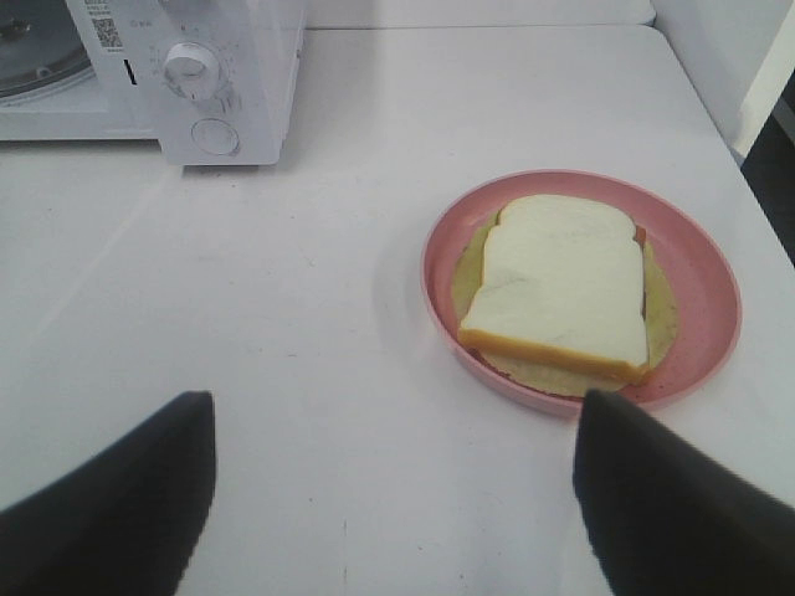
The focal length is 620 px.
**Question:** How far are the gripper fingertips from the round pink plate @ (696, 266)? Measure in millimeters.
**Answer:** 390 millimeters

